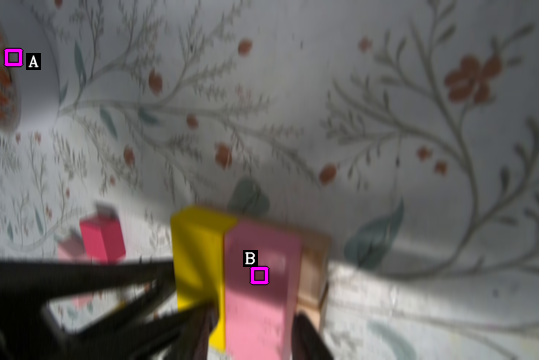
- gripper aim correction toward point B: 0.5 centimetres to the right; 1.6 centimetres up
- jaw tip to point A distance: 21.1 centimetres
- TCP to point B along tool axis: 0.9 centimetres
